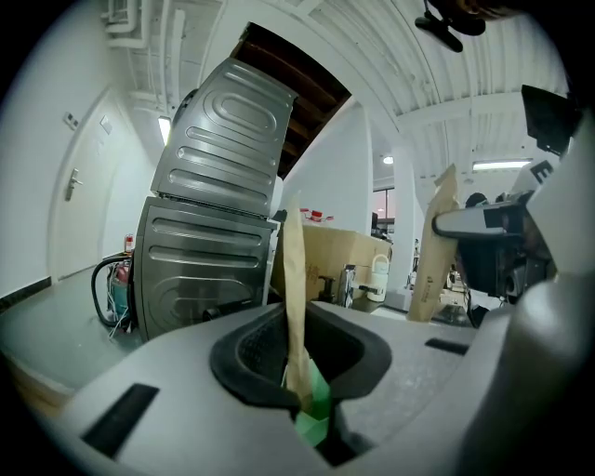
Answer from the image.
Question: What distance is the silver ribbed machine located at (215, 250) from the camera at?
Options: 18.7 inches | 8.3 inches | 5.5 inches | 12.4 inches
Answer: 18.7 inches

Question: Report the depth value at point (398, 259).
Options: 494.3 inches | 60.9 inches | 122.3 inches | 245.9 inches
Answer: 60.9 inches

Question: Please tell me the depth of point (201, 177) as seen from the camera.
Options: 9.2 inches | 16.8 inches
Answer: 16.8 inches

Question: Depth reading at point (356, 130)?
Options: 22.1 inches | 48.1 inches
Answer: 48.1 inches

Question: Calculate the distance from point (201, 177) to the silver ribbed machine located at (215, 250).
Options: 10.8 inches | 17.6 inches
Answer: 10.8 inches

